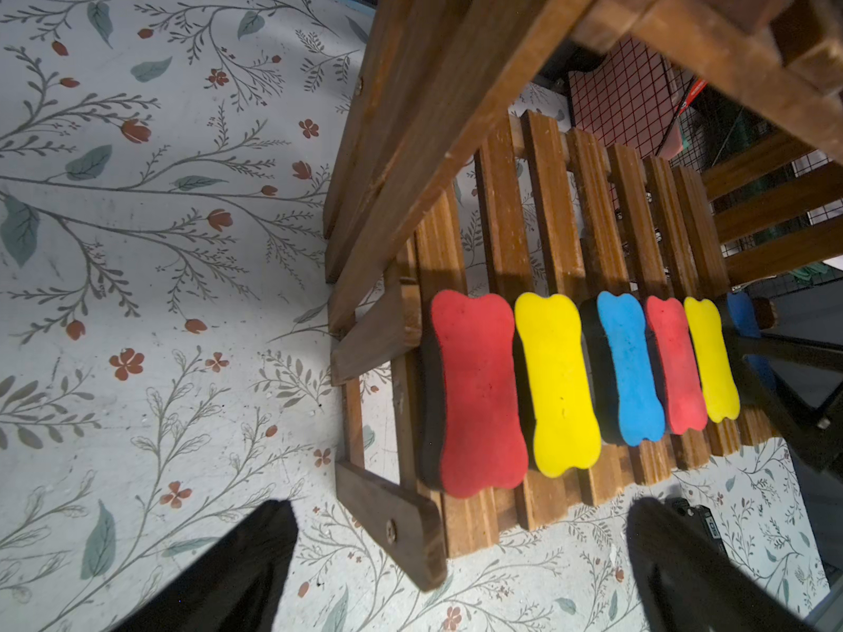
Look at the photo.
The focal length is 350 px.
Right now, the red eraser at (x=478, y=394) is 4.2cm from the gripper tips.
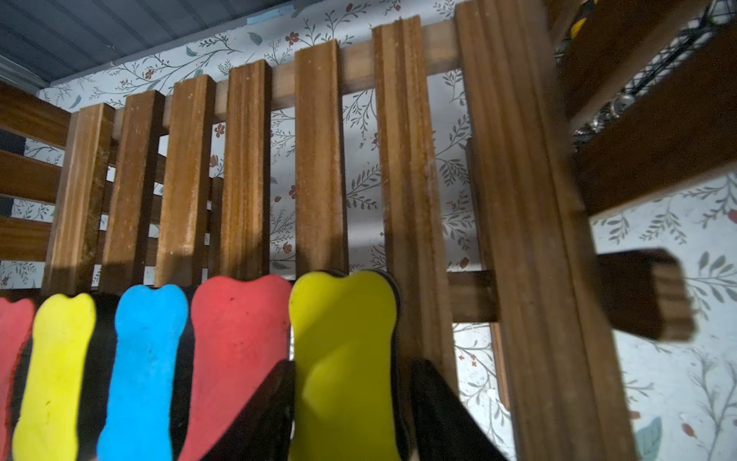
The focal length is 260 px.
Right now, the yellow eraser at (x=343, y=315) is 2.2cm from the gripper tips.
